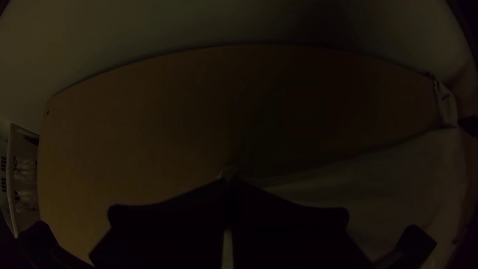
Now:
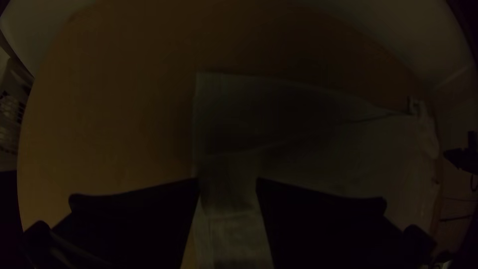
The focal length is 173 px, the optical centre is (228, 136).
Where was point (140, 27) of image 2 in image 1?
[114, 169]
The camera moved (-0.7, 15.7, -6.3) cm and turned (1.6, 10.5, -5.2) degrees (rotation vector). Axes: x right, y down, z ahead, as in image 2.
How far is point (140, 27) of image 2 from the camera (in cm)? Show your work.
In image 1: (114, 169)
Lens distortion: too large to triangulate
Depth ≈ 16.2 cm
